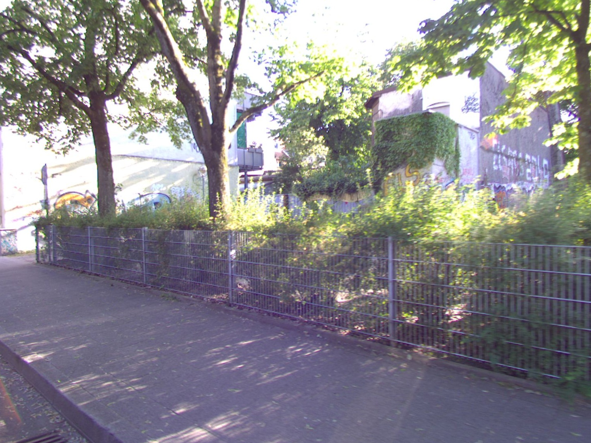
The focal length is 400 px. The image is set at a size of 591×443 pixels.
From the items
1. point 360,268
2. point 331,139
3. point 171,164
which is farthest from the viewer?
point 331,139

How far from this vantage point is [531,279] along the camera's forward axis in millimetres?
3444

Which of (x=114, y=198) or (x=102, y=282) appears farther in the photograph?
(x=114, y=198)

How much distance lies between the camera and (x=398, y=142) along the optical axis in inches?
610

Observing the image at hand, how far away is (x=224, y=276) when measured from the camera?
684 cm

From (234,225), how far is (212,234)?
152 centimetres

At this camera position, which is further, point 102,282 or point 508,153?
point 508,153

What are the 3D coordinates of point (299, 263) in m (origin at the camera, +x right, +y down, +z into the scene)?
(0.06, 0.53, 5.24)

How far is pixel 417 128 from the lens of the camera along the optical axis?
15.2 metres

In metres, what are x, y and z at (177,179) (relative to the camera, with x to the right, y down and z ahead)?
(-5.84, -2.02, 19.63)

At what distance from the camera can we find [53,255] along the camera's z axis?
1071cm

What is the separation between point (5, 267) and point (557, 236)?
1296 cm

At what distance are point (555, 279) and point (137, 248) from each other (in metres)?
6.60

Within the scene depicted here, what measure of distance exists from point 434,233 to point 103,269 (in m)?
8.00

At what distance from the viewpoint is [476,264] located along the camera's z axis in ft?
12.0

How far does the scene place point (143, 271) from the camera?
876 cm

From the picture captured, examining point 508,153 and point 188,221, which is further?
point 508,153

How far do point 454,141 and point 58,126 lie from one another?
16.0m

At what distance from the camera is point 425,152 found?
15064 mm

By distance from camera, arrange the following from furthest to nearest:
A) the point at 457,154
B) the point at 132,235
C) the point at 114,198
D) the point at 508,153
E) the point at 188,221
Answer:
the point at 508,153 > the point at 457,154 > the point at 114,198 > the point at 132,235 > the point at 188,221

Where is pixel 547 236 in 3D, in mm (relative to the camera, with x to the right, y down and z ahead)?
(2091, 116, 3436)

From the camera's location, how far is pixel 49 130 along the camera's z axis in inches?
507

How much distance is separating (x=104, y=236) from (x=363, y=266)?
6.40m
